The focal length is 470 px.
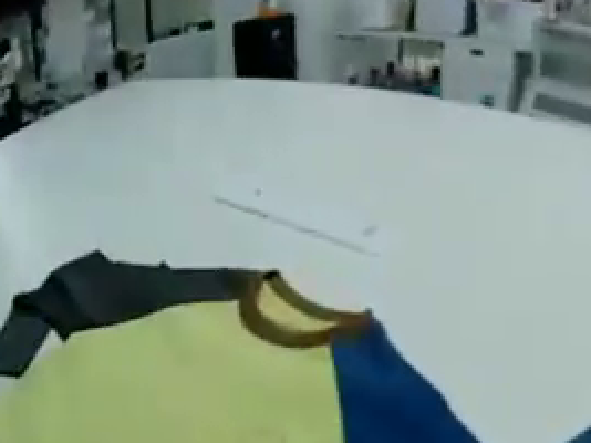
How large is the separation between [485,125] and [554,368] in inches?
24.00

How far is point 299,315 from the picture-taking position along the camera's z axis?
1.307 ft

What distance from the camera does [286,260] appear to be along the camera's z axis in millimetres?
489

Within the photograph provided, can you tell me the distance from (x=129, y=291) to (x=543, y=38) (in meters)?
2.174

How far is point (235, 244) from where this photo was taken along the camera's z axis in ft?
1.750

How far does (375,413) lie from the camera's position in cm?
28.8

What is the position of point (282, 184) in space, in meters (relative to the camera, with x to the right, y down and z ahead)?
(-0.020, -0.051, 0.661)

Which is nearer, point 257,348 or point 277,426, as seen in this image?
point 277,426

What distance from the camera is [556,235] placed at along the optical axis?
1.489 feet

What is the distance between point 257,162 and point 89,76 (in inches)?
207.14

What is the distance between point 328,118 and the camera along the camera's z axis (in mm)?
921

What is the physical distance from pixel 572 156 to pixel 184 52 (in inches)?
84.41

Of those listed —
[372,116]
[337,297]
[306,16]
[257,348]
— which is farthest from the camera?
[306,16]

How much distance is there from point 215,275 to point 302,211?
0.151 meters

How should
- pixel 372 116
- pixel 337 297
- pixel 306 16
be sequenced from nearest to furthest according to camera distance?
pixel 337 297 < pixel 372 116 < pixel 306 16

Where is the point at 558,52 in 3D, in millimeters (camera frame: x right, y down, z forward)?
(1155, -864, 1884)

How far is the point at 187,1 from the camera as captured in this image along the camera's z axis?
446.5 cm

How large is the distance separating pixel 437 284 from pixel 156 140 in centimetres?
76.8

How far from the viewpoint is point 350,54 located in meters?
3.228

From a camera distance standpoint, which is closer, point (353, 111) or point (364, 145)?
point (364, 145)

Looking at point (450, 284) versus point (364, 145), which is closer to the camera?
point (450, 284)

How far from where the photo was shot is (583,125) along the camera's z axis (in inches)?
72.66

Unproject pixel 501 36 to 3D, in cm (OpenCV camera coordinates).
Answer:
(94.8, -97.9, 209.9)
